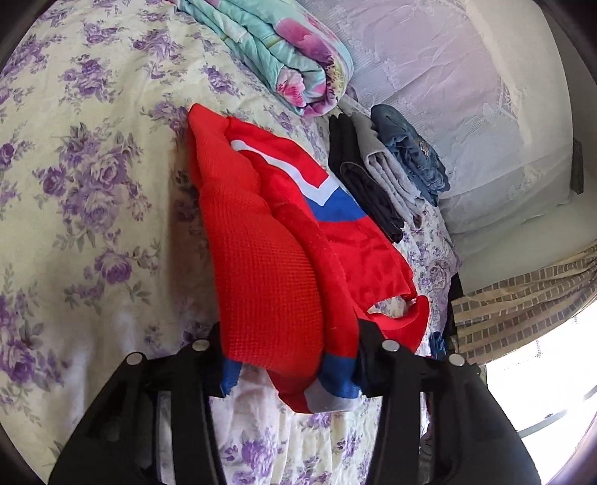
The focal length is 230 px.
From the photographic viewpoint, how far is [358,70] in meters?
0.536

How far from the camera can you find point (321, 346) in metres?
0.086

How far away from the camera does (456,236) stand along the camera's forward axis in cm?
93.1

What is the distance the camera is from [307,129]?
0.326 m

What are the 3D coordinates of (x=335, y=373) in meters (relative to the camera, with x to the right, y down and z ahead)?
(0.016, 0.052, 0.082)

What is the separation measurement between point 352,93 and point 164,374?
31.61 inches

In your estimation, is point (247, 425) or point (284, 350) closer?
point (284, 350)

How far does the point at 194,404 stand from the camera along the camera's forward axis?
0.050 metres

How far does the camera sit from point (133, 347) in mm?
79

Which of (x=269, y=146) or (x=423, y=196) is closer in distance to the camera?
(x=269, y=146)

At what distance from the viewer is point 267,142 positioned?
0.640 feet

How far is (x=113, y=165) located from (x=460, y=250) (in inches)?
51.23

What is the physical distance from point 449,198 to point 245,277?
96.5 cm

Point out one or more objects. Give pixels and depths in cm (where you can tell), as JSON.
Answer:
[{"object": "folded quilt", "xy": [284, 49], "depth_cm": 24.4}, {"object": "floral bedspread", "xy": [75, 168]}, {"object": "red pants", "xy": [269, 254], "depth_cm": 9.0}]

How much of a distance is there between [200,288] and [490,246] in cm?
136.2

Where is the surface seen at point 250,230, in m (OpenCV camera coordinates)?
(-0.018, -0.006, 0.094)

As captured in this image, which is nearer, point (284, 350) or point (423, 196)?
point (284, 350)

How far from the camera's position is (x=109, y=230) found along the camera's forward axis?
0.087 meters
